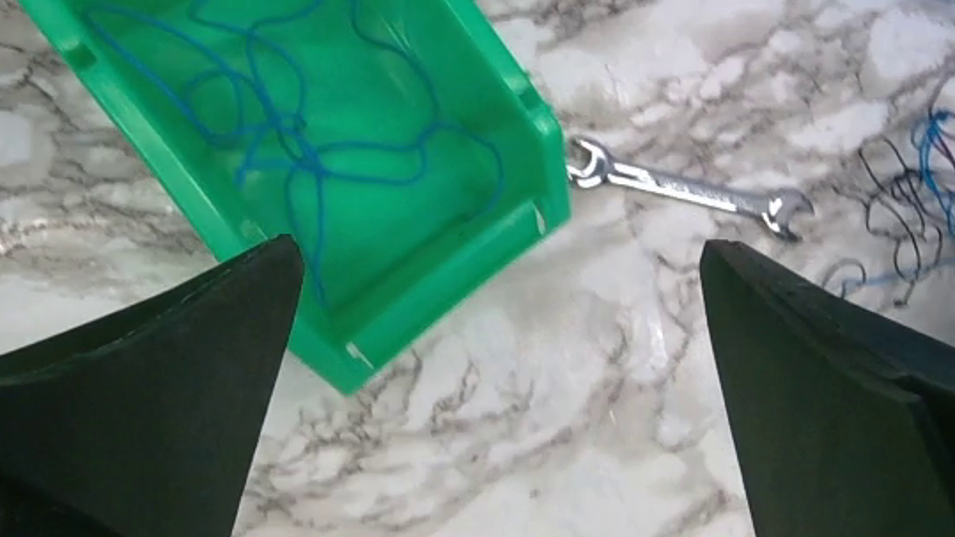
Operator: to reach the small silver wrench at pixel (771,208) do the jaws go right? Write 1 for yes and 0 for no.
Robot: 1
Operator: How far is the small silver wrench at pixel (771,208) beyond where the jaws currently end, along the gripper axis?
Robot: approximately 14.5 centimeters
